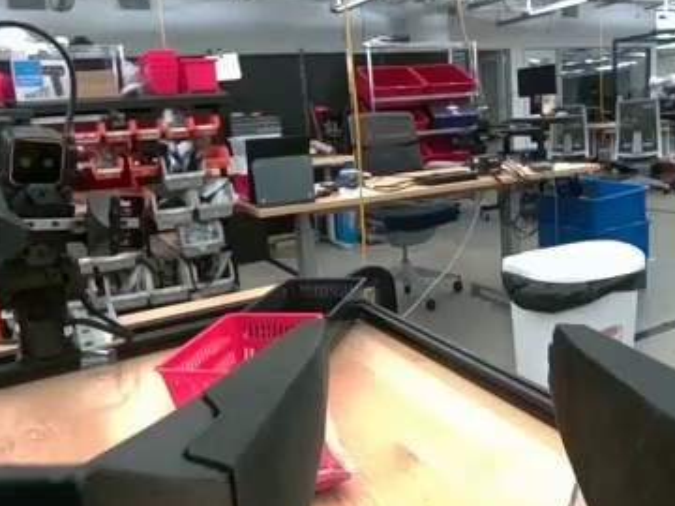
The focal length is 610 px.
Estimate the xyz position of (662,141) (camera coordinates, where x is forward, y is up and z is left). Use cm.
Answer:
(536.8, 103.3, -301.7)

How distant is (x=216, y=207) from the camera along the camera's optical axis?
238.0 centimetres

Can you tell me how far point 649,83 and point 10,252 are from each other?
5845 mm

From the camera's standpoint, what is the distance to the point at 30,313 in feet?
2.287

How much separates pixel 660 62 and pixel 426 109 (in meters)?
2.639

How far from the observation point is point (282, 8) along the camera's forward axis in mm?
5064

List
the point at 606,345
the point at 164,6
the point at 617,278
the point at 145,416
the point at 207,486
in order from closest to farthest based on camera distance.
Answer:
1. the point at 207,486
2. the point at 606,345
3. the point at 145,416
4. the point at 617,278
5. the point at 164,6

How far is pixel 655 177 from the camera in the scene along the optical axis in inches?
219.32

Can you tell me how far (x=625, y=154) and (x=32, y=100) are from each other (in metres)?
4.853

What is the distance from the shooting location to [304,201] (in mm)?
2383

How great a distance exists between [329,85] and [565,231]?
245.0 cm

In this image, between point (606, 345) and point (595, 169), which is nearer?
point (606, 345)

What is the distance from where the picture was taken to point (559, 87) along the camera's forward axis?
5023 mm

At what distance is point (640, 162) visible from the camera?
211.92 inches

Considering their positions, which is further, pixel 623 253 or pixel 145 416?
pixel 623 253

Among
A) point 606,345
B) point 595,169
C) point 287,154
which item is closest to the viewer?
point 606,345

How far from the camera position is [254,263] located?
3858 mm

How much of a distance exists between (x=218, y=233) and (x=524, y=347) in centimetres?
125.7

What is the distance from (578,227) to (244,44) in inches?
128.77

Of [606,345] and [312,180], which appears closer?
[606,345]

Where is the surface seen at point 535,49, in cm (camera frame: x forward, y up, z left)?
(533.4, 184.9, -180.2)

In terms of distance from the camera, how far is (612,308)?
1.783m

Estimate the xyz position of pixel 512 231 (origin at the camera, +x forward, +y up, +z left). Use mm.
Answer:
(3192, 116, -945)
